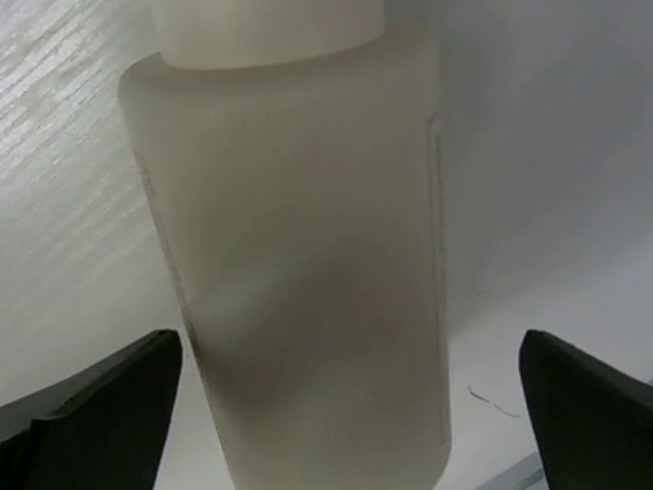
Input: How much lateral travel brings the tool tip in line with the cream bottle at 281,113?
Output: Roughly 0.011 m to the left.
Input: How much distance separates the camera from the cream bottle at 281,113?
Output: About 0.104 m from the camera.
